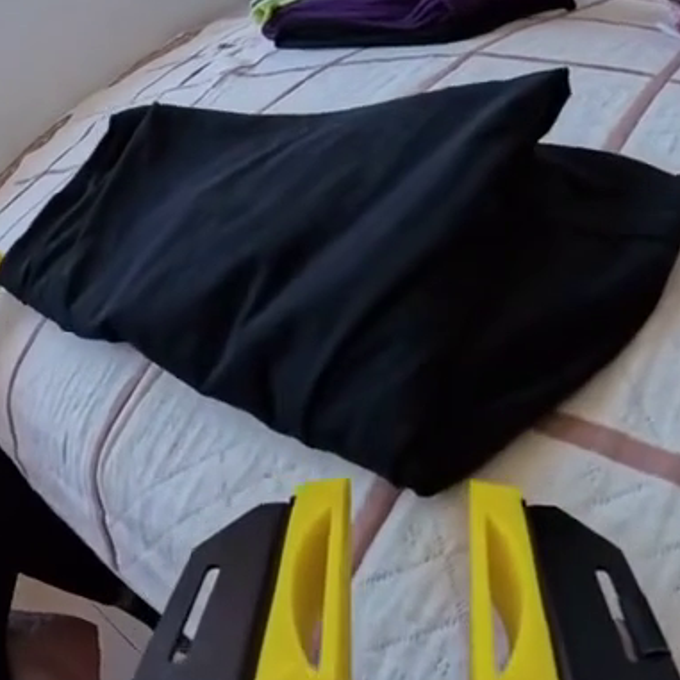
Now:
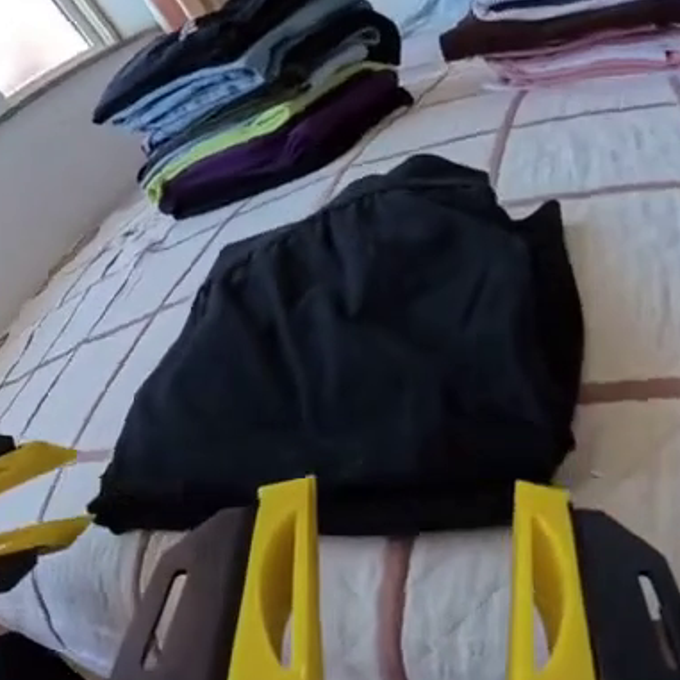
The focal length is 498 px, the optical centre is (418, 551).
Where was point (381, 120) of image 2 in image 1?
[531, 15]
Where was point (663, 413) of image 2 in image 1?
out of view
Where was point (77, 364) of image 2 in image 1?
hidden
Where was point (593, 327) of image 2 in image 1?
[659, 362]
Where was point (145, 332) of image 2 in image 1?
hidden
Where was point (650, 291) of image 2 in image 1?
out of view
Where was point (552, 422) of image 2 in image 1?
moved
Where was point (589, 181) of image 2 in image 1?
out of view
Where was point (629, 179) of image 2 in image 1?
out of view
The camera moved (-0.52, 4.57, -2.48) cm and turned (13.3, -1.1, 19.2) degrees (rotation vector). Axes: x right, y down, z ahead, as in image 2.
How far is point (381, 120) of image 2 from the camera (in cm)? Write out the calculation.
Match in image 1: (531, 15)
Lens distortion: too large to triangulate
Depth by eye ≈ 51.8 cm
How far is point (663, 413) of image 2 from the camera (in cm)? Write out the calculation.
Match in image 1: out of view, so can't triangulate
Depth by eye ≈ 17.8 cm
